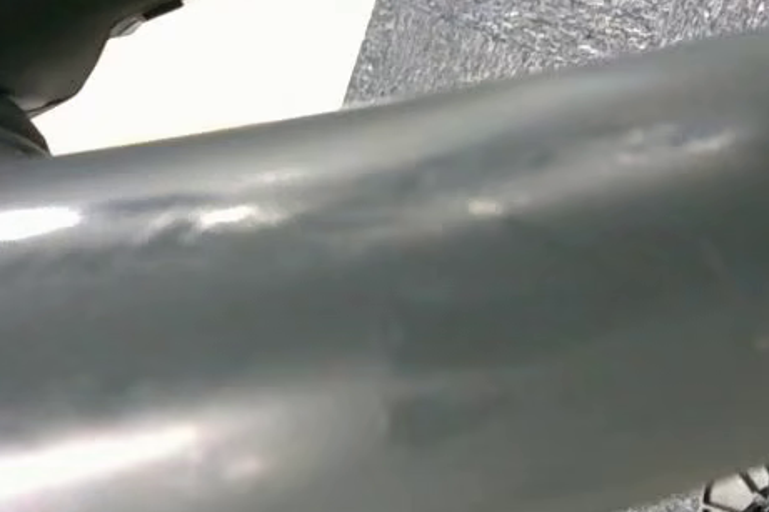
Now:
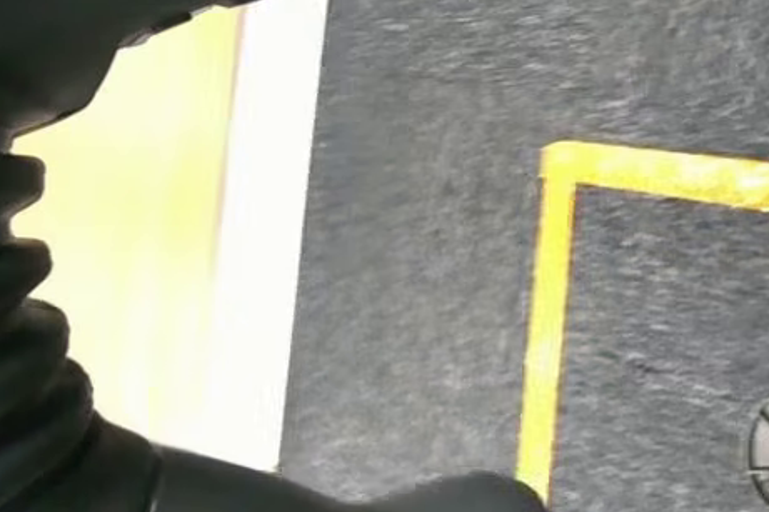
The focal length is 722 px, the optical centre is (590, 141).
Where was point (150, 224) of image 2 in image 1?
[187, 111]
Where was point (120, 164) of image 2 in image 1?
[170, 48]
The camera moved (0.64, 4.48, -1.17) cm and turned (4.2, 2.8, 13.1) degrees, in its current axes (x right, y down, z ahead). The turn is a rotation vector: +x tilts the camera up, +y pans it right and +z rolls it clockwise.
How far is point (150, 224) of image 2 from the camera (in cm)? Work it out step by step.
Match in image 1: (187, 111)
Lens distortion: small
Corrected for the turn = (187, 111) rotated by (-4.2, -2.8, -13.1) degrees = (148, 263)
Disparity in y = 263 - 224 = 39 px
Pixels from centre = 263 - 141 = 122 px
Depth = (focal length × move down - pixels from centre × move ahead) / disparity = (722 × 4.48 - 122 × (-1.17)) / 39 = (3234.56 - (-142.74)) / 39 = 3377.3 / 39 = 86.6 cm
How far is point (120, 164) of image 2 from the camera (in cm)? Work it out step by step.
Match in image 1: (170, 48)
Lens distortion: small
Corrected for the turn = (170, 48) rotated by (-4.2, -2.8, -13.1) degrees = (118, 203)
Disparity in y = 203 - 164 = 39 px
Pixels from centre = 203 - 141 = 62 px
Depth = (focal length × move down - pixels from centre × move ahead) / disparity = (722 × 4.48 - 62 × (-1.17)) / 39 = (3234.56 - (-72.54)) / 39 = 3307.1 / 39 = 84.8 cm
